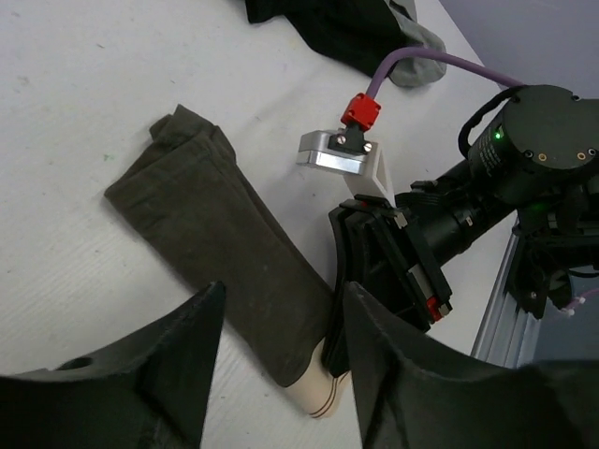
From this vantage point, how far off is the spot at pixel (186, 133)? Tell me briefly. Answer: 25.7 centimetres or so.
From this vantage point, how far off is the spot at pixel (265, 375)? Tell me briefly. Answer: 26.4 centimetres or so.
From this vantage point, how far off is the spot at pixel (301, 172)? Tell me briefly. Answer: 33.2 centimetres or so.
